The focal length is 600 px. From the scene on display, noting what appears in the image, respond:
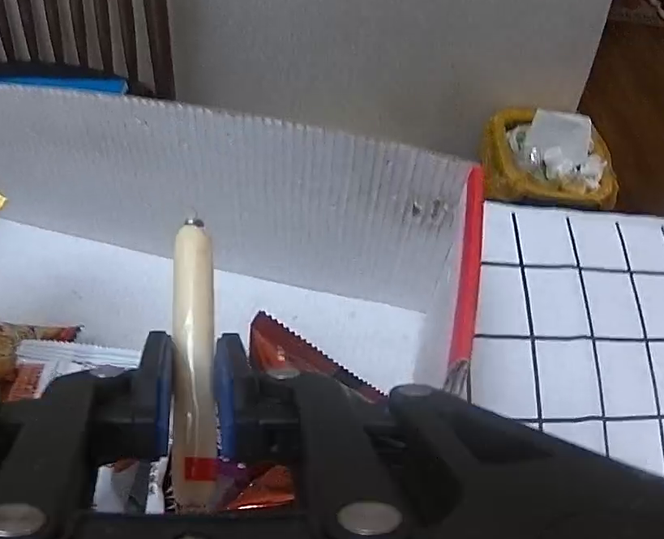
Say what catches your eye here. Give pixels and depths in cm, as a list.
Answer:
- slim cream sausage stick [192,352]: 14.0 cm

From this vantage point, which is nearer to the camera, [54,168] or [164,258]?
[54,168]

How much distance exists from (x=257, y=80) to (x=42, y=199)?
33.02 inches

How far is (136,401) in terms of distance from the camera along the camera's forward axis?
96 millimetres

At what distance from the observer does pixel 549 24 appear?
1.001 metres

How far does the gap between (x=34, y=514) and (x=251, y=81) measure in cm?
110.0

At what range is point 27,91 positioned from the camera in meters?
0.245

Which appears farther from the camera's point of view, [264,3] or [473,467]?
[264,3]

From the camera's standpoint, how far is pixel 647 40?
202.0 centimetres

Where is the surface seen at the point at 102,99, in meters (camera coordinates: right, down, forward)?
(-0.099, -0.075, 0.243)

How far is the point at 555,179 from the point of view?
105.5cm

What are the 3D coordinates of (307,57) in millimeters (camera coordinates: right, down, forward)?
(-35, -380, 1047)

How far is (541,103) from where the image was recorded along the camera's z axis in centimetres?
115.2

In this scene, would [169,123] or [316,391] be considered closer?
[316,391]

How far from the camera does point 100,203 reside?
0.979 ft

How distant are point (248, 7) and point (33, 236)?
762 mm

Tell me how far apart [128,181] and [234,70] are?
0.848m

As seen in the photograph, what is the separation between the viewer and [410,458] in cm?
8.4
